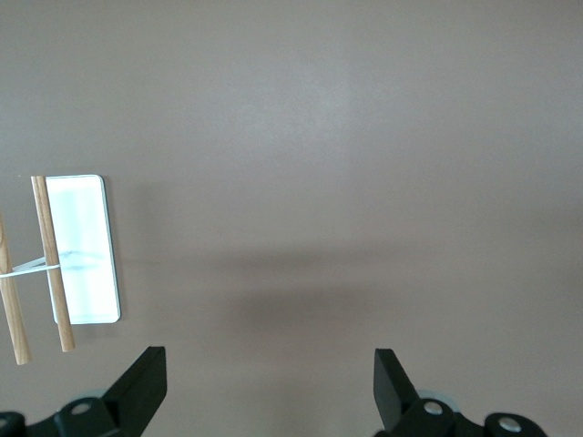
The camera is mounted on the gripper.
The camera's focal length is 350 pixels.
<question>How far off is the point at 132,156 from the point at 478,101?
(A) 89.3 cm
(B) 52.6 cm
(C) 31.1 cm
(D) 18.3 cm</question>
<answer>B</answer>
<question>If you measured straight from the point at 356,384 to the point at 117,360 with a ruler, what would you get?
(A) 21.6 cm
(B) 40.5 cm
(C) 75.8 cm
(D) 141.9 cm</question>
<answer>B</answer>
<question>How far into the scene is the point at 261,263, counting from the camera?
(A) 56.0 cm
(B) 99.7 cm
(C) 316.2 cm
(D) 177.6 cm</question>
<answer>A</answer>
<question>please estimate depth for the point at 132,156
(A) 53.8 cm
(B) 31.5 cm
(C) 91.8 cm
(D) 156.8 cm</question>
<answer>A</answer>
<question>dist the point at 8,274 to the point at 224,83?
(A) 23.9 cm
(B) 15.3 cm
(C) 37.5 cm
(D) 58.8 cm</question>
<answer>C</answer>
